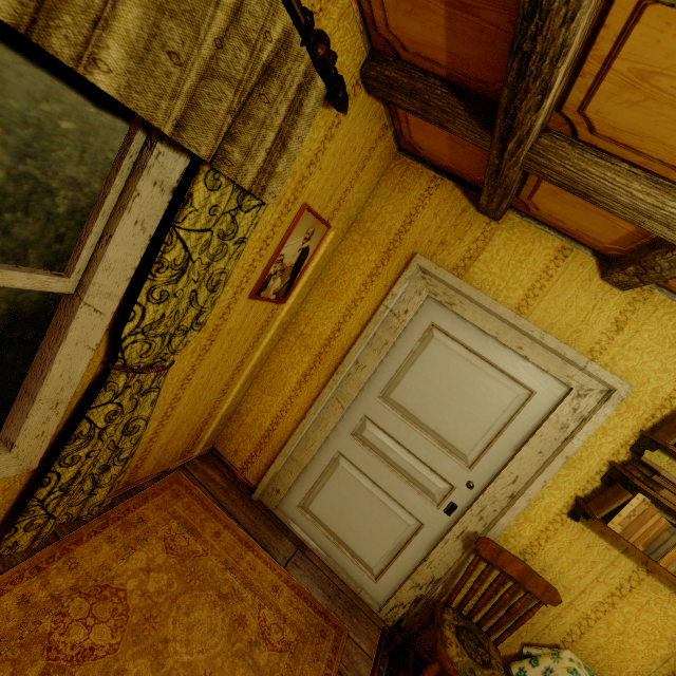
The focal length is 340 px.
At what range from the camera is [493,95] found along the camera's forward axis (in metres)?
1.39

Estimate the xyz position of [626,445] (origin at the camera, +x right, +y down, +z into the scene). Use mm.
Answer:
(1738, 645, 2033)

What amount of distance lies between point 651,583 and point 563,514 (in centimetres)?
56

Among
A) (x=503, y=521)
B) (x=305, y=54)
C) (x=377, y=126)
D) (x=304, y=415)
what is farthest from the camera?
(x=304, y=415)

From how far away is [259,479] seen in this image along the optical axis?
2.85m

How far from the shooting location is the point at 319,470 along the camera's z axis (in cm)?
273

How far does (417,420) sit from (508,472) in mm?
660

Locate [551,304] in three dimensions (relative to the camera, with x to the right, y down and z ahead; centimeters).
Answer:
(136, -21, 215)

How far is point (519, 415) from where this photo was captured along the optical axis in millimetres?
2262

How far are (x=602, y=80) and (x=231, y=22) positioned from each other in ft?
3.64

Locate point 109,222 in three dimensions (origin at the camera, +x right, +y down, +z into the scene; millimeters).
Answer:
(-773, -391, 1143)

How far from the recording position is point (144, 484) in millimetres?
2363

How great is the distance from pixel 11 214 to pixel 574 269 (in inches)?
105

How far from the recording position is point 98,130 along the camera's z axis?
1008 millimetres

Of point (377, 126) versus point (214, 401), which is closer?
point (377, 126)

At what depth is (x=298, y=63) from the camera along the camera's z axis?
1108 millimetres

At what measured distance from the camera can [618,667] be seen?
6.77 feet

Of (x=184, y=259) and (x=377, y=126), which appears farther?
(x=377, y=126)

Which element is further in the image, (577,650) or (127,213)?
(577,650)

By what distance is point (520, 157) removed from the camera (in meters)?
1.44

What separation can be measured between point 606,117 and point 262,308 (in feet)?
6.16

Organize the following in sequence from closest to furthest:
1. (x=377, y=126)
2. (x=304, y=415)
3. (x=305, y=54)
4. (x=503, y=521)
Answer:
(x=305, y=54) < (x=377, y=126) < (x=503, y=521) < (x=304, y=415)

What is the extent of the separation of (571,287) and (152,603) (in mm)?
2998
